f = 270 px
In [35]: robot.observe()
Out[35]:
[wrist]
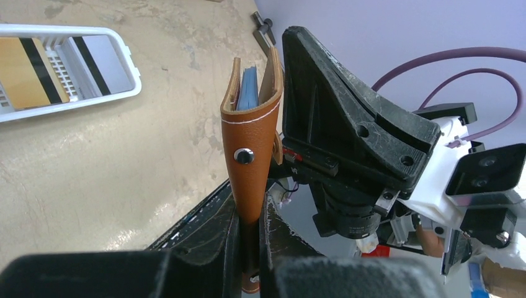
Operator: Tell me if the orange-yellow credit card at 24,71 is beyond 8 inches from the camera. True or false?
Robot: True.
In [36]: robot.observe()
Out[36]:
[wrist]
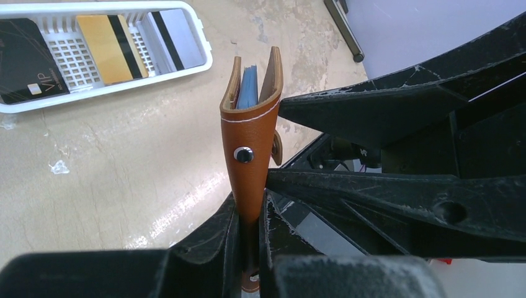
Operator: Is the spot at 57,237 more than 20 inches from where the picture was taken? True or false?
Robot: False.
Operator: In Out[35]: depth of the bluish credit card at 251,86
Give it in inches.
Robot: 4.1 inches.
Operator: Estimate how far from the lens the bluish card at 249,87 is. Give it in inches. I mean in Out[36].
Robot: 4.0 inches.
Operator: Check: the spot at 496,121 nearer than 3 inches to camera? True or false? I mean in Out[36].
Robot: False.
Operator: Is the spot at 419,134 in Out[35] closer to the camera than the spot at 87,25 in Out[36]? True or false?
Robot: True.
